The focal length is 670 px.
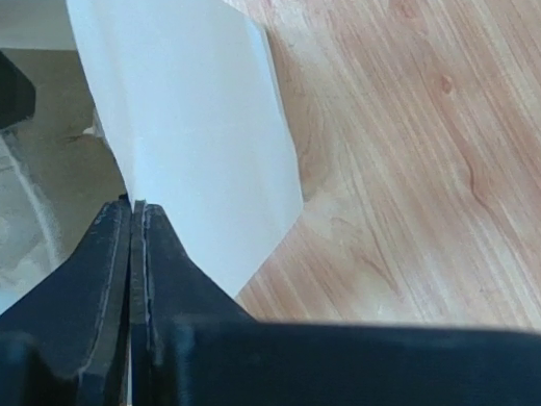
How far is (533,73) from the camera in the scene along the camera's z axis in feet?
1.248

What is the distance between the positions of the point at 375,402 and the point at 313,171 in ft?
1.215

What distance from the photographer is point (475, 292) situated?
401 millimetres

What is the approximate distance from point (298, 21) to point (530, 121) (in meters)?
0.133

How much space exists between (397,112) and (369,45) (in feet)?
0.134

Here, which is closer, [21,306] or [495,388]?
[495,388]

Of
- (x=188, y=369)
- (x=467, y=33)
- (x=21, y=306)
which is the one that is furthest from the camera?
(x=467, y=33)

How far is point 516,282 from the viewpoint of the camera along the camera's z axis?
39.7cm

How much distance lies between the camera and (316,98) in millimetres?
397

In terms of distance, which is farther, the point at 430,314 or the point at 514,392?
the point at 430,314

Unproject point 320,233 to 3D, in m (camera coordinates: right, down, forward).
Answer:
(0.027, 0.017, 0.408)

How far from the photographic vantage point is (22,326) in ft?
0.259

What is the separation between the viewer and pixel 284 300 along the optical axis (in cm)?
41.7

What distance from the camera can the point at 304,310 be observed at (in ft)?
1.365

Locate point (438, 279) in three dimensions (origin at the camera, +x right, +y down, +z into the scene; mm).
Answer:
(90, 41, 403)

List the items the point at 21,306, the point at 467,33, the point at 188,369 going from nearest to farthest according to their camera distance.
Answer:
the point at 188,369 → the point at 21,306 → the point at 467,33

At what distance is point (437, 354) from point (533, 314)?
15.23 inches

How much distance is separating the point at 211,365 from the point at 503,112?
377 millimetres

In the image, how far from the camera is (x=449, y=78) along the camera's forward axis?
38.6 cm

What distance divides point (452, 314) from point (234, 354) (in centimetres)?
38.6

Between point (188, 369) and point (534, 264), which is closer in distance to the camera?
point (188, 369)

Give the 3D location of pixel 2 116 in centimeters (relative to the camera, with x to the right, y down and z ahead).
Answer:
(-7.4, -2.4, 17.6)

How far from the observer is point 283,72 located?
0.397 metres
